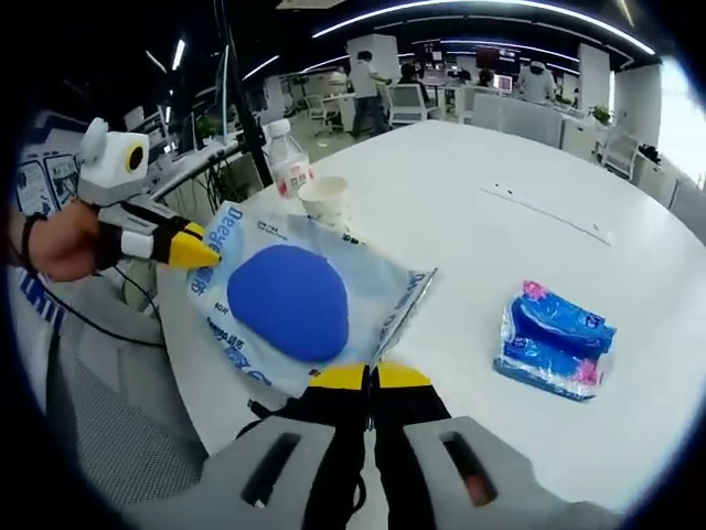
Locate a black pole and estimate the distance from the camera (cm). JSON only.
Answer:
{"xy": [248, 126], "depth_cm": 52.6}

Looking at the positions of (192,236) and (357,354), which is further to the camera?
(192,236)

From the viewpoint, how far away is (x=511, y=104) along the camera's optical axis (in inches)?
28.16

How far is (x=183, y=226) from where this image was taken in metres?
0.168

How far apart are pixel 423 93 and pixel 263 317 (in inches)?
111.19

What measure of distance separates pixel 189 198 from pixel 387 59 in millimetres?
3412

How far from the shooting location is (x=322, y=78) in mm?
4110

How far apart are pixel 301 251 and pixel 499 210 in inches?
12.99

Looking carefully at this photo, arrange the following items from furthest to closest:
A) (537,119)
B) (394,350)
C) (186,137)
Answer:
(186,137) → (537,119) → (394,350)

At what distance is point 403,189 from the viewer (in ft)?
1.397

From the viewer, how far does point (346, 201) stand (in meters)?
0.292

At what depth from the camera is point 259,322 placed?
0.154 m

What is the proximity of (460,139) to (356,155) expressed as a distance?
1.172ft

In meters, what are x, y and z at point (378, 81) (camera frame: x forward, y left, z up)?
(2.825, -0.251, 2.714)

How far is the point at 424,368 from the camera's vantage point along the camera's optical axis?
0.186m

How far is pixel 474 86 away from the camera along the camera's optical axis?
1.665 m

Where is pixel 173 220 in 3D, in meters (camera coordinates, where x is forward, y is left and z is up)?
(0.168, 0.180, 0.037)

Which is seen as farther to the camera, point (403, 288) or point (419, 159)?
point (419, 159)

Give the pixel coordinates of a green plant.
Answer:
(602, 114)
